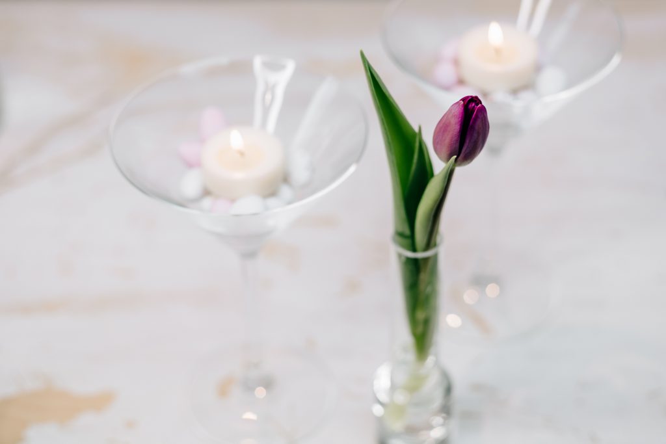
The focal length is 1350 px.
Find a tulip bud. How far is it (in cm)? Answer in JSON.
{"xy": [462, 131], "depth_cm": 57.9}
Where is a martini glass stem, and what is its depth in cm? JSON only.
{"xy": [252, 326], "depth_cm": 76.9}
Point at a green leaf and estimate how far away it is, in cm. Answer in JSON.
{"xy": [400, 158], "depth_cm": 63.5}
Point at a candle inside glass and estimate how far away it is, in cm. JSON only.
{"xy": [243, 163], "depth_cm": 69.7}
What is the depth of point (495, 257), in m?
0.870
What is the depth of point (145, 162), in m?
0.716
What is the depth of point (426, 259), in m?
0.661
